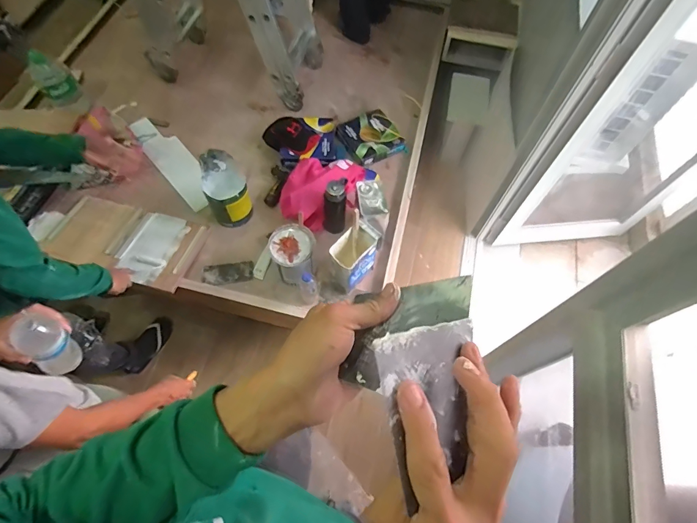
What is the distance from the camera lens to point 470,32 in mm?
2029

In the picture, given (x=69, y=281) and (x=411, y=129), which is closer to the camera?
(x=69, y=281)

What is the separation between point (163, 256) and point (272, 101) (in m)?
0.97

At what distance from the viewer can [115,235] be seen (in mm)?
1527

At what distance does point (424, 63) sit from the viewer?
208.3 cm

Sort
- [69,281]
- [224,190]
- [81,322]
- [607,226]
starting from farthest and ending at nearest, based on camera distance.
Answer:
[607,226]
[224,190]
[81,322]
[69,281]

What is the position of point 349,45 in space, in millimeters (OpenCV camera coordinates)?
(5, -1153, 2100)

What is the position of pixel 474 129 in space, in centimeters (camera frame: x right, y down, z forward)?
(66.8, -70.4, 209.3)

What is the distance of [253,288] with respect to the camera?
1.52 metres

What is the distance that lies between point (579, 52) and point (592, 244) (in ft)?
4.01

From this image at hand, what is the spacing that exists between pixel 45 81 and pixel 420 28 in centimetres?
181.3

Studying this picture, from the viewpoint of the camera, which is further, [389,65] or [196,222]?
[389,65]

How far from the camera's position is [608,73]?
1158mm

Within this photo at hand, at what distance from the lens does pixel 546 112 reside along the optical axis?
130.8cm

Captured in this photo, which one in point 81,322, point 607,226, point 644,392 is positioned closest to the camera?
point 644,392

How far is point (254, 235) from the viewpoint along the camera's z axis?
1605 millimetres

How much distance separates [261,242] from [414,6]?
1.57 m

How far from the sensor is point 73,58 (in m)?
1.94

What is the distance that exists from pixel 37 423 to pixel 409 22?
7.587ft

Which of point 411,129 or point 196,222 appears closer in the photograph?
point 196,222

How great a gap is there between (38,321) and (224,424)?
0.68 metres

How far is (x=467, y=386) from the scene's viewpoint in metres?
0.23

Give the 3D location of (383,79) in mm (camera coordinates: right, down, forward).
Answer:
(184, -973, 2099)
